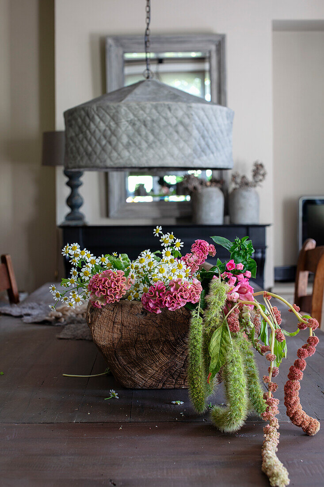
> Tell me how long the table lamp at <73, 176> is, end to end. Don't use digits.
Fifty-four centimetres.
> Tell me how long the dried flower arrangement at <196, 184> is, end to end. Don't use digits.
Twenty-six centimetres.
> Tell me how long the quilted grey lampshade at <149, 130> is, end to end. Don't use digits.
Fifty centimetres.
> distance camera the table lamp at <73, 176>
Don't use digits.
Three hundred eighty-two centimetres.
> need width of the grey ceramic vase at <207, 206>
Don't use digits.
Twenty-one centimetres.
